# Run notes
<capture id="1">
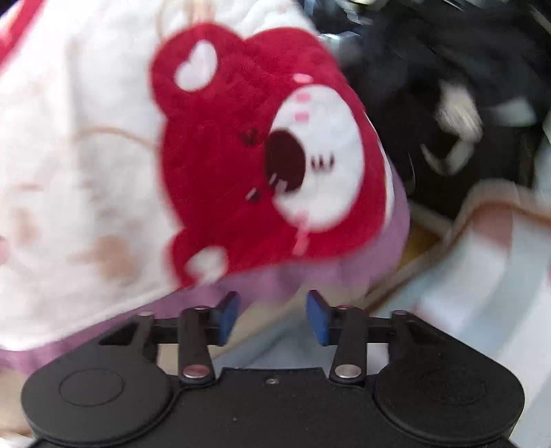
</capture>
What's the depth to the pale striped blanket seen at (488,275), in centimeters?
21.4

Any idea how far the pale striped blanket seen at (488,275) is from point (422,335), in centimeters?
23.7

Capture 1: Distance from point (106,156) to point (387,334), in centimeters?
14.7

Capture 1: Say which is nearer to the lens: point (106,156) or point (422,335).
point (422,335)

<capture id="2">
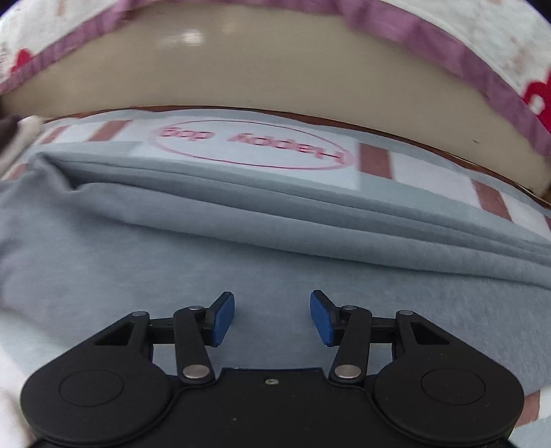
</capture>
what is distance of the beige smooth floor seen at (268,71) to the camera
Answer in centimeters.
27.3

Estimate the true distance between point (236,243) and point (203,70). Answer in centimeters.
25.9

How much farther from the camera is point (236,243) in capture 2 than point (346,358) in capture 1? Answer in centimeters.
11.3

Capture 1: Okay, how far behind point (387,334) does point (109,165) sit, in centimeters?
2.7

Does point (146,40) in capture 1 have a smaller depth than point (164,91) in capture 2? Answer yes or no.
yes

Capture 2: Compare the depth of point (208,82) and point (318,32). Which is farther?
point (208,82)

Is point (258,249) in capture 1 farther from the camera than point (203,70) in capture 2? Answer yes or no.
no

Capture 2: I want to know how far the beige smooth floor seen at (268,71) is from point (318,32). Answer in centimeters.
8.3

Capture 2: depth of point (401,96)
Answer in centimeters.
26.1

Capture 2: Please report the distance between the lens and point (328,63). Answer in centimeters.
25.2

